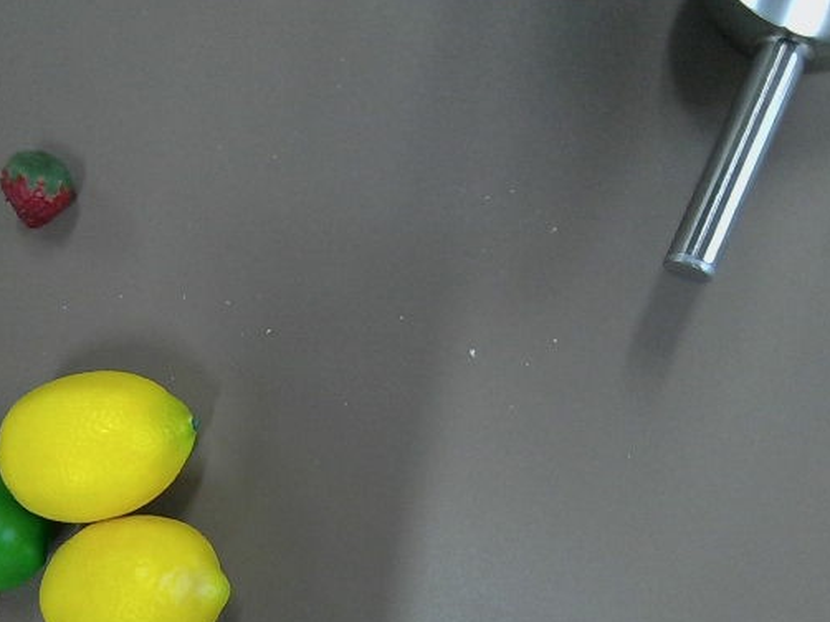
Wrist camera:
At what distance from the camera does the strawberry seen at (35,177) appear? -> Approx. 35.5 cm.
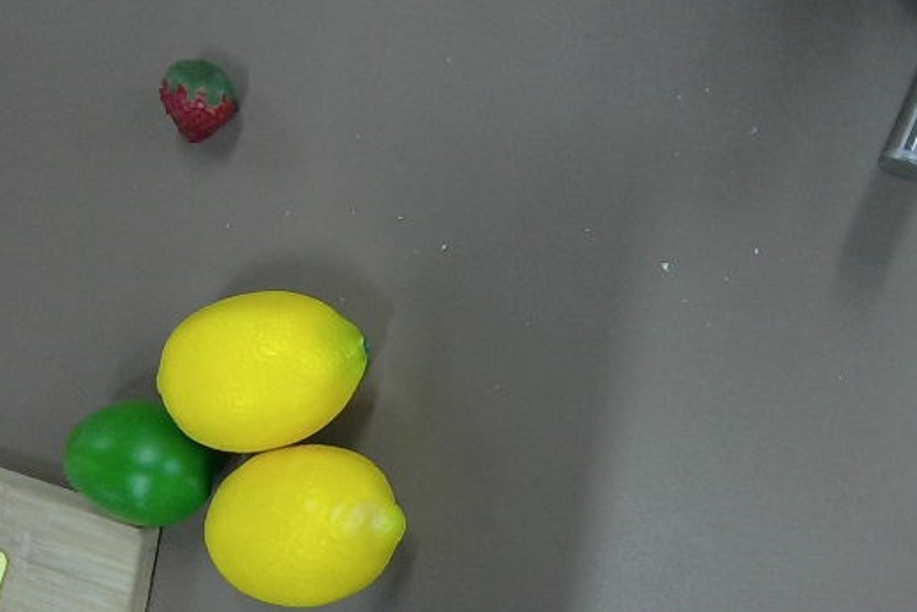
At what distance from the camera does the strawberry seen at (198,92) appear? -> Approx. 35.8 cm.
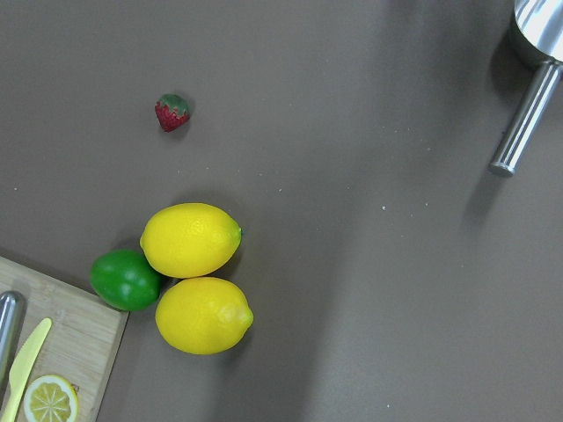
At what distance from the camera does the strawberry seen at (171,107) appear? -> Approx. 38.5 cm.
